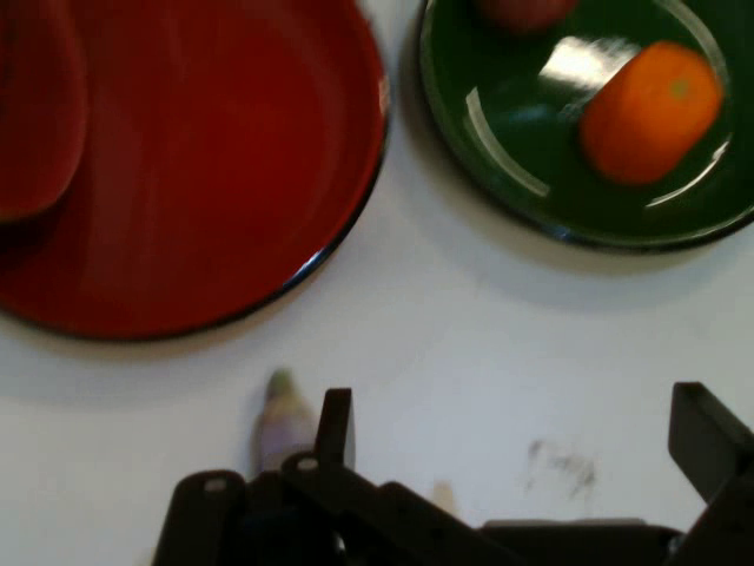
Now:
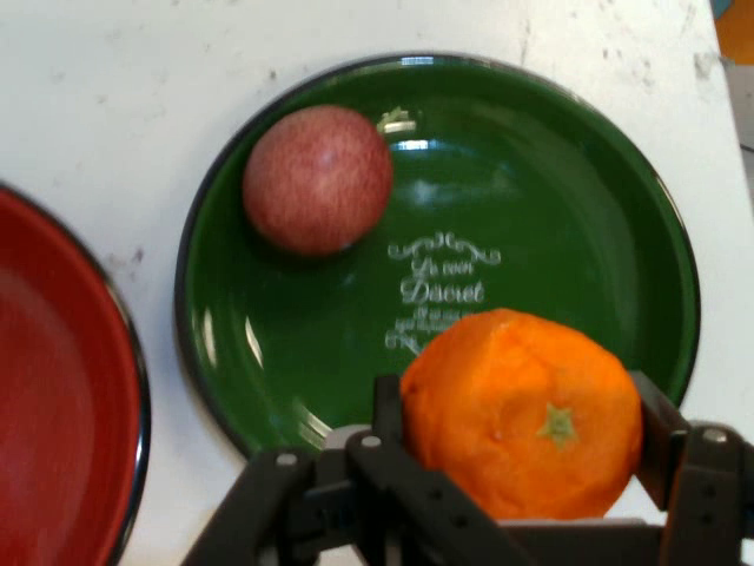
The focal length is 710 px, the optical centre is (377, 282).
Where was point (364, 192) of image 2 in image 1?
out of view
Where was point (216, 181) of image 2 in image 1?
out of view
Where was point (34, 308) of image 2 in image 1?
[300, 49]
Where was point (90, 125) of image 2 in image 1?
out of view
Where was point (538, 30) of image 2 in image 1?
out of view
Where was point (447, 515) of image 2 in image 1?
on the gripper
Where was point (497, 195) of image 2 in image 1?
[655, 16]
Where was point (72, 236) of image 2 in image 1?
out of view
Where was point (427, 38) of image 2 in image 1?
out of view
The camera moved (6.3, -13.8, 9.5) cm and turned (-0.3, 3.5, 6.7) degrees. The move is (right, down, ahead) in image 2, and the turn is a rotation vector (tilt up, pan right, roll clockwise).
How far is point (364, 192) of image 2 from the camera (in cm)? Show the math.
Same point in image 1: out of view, so can't triangulate
Depth ≈ 30.0 cm
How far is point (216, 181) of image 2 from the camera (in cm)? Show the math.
Same point in image 1: out of view, so can't triangulate
Depth ≈ 30.8 cm
